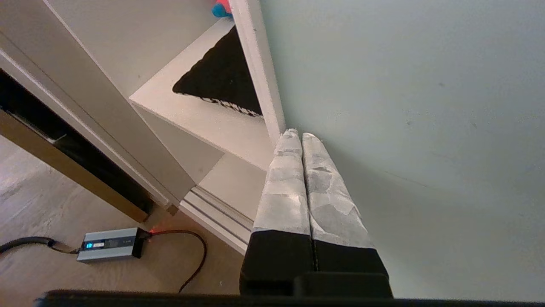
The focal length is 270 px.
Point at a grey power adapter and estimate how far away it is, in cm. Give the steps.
Location: (112, 244)
Endpoints: (80, 247), (143, 242)
Span in pixels = sqrt((143 - 80)**2 + (247 - 242)**2) = 63 px
Real span ~ 22.9 cm
Distance from the camera = focal length * real span / span in pixels = 270 * 22.9 / 63 = 98.1 cm
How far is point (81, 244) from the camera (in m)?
1.053
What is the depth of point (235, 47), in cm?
55.8
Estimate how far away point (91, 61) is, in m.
0.593
